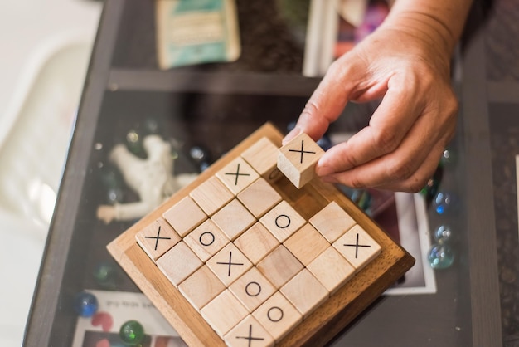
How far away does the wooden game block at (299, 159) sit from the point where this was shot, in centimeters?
I'd say 52.2 cm.
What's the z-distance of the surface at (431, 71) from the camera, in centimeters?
Close to 56.3 cm.
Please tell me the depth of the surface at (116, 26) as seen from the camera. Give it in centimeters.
Somewhere near 67.0 cm.
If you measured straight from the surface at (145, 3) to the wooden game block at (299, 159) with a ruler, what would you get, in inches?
~10.4 in
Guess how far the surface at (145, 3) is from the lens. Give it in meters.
It's about 0.724 m away.
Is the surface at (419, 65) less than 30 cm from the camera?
no
